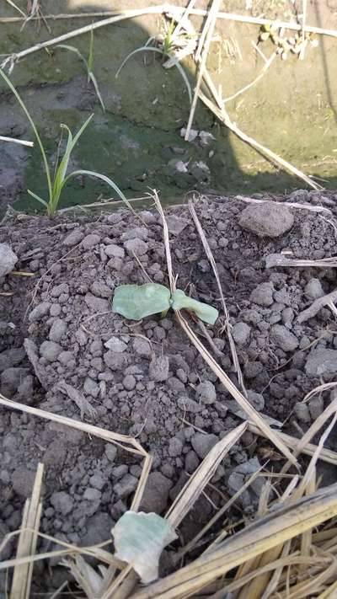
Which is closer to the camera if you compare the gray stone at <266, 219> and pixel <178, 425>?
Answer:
pixel <178, 425>
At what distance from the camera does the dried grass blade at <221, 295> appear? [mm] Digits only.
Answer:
482
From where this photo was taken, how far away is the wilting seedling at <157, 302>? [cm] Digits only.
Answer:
44.6
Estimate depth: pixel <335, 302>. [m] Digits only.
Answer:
0.480
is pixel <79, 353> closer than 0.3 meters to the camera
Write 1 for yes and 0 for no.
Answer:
0
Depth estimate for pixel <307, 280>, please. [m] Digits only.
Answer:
0.492
